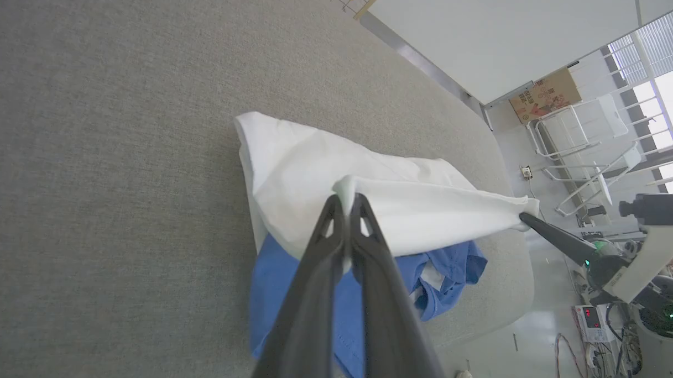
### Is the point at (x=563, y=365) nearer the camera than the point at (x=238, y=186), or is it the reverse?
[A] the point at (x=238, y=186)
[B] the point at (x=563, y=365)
[A] the point at (x=238, y=186)

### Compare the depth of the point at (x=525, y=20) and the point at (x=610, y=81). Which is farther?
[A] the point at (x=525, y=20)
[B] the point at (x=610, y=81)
[B] the point at (x=610, y=81)

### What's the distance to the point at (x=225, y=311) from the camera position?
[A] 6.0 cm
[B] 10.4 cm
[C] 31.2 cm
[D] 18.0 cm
[D] 18.0 cm

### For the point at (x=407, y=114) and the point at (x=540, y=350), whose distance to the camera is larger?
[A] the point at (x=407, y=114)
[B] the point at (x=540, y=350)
[B] the point at (x=540, y=350)

